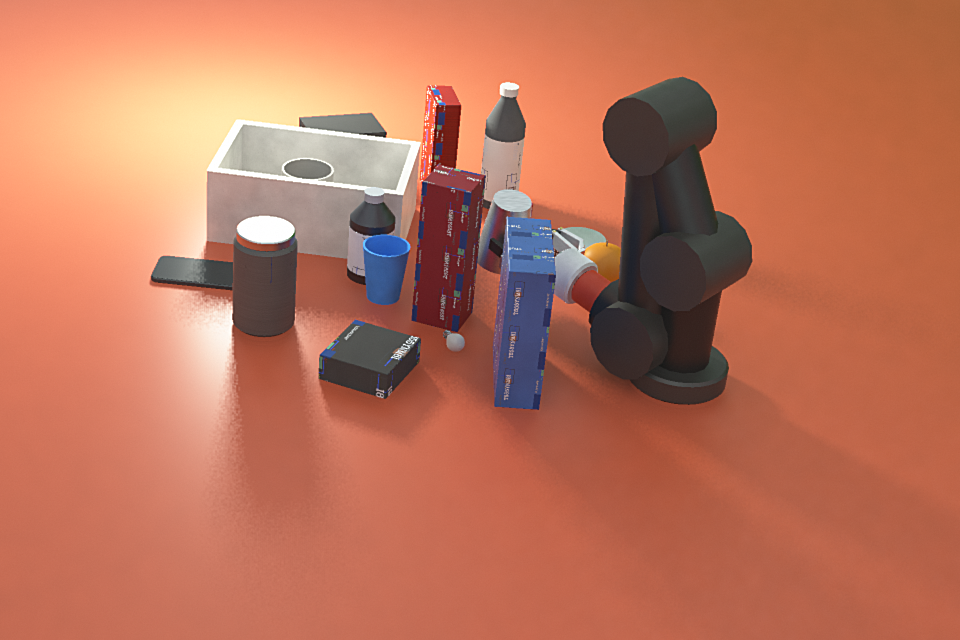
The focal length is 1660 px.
[INFO] distance camera to the cup at (x=385, y=267) (m): 2.4
[INFO] the bulb at (x=454, y=341) depth from viewpoint (m): 2.3
[INFO] the spot at pixel (x=222, y=222) camera distance (m): 2.6
[INFO] distance from the cup at (x=385, y=267) to the jar at (x=264, y=276) (m): 0.2
[INFO] distance camera to the box at (x=369, y=359) (m): 2.2
[INFO] the jar at (x=264, y=276) depth (m): 2.3
